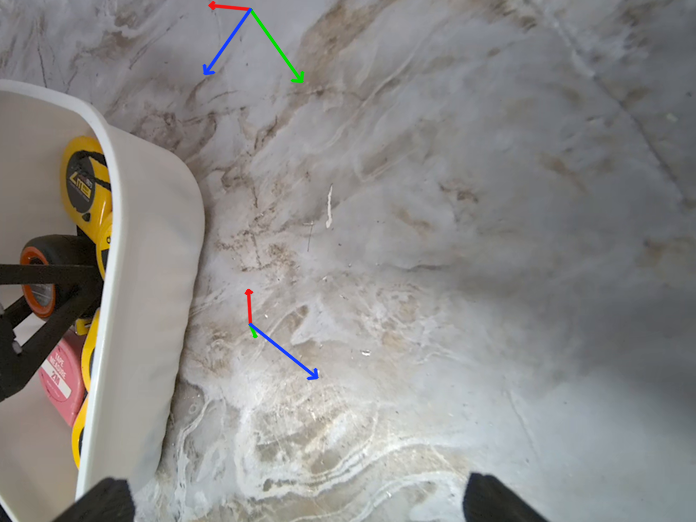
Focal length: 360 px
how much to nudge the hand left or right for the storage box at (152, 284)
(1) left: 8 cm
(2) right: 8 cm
(1) left: 8 cm

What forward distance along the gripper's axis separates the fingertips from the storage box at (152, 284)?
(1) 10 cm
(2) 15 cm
(1) 10 cm

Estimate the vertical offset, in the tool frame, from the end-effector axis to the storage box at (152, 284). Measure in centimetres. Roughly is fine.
up: 1 cm

